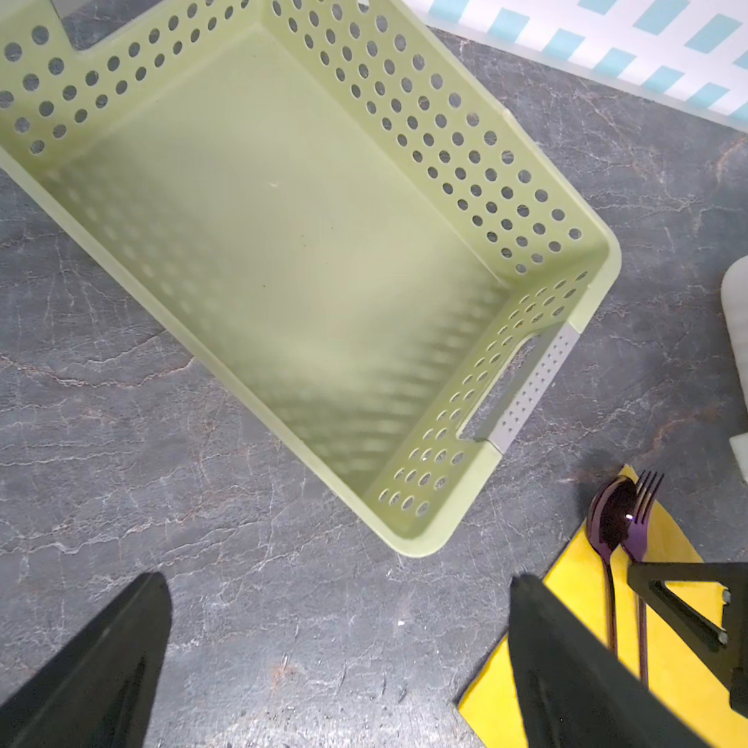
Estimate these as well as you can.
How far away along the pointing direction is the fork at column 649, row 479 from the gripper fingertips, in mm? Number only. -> 182
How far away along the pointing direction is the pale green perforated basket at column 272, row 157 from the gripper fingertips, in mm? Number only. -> 253
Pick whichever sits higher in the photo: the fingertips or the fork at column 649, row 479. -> the fork at column 649, row 479
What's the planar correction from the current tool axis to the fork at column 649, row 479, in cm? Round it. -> right: 24, down: 13
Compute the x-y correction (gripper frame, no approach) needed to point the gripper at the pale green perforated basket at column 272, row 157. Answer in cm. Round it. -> left: 4, up: 8
